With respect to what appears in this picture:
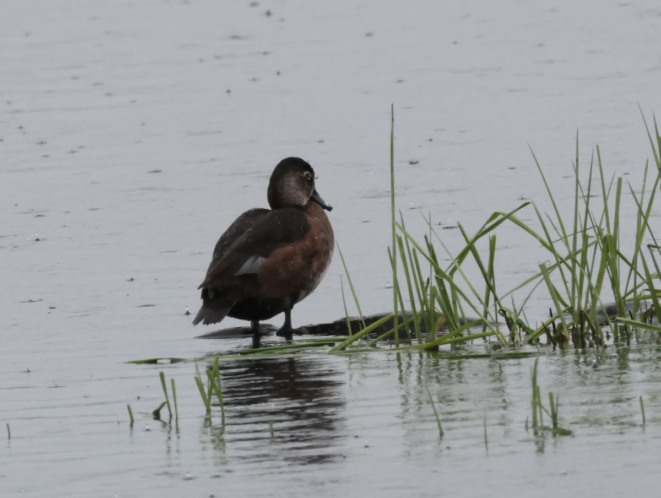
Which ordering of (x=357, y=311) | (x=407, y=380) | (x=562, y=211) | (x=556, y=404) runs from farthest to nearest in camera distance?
(x=562, y=211) > (x=357, y=311) > (x=407, y=380) > (x=556, y=404)

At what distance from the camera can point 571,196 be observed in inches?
704

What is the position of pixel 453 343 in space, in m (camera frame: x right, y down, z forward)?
(0.54, 0.42, 11.01)

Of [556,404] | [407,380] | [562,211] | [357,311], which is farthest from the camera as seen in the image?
[562,211]

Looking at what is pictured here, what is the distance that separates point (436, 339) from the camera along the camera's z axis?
36.0ft

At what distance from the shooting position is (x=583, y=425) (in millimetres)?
8055

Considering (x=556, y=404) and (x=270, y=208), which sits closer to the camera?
(x=556, y=404)

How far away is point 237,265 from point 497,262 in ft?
7.49

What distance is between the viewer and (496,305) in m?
12.9

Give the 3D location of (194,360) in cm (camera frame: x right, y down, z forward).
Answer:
(-59, 48, 1073)

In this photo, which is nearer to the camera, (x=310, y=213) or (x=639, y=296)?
(x=639, y=296)

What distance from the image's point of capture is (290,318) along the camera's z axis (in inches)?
540

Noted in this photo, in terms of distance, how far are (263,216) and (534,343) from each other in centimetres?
358

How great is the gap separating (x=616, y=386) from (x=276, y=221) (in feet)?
16.8

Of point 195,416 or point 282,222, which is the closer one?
point 195,416

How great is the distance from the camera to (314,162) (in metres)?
21.7

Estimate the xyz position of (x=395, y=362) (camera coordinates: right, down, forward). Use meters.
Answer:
(0.28, 0.48, 10.62)

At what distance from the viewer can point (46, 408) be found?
9.99 m

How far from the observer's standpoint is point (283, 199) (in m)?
15.0

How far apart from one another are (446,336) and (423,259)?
4.89 meters

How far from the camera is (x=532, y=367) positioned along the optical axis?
989 centimetres

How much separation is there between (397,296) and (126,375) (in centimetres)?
181

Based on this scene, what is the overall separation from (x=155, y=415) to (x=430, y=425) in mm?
1339
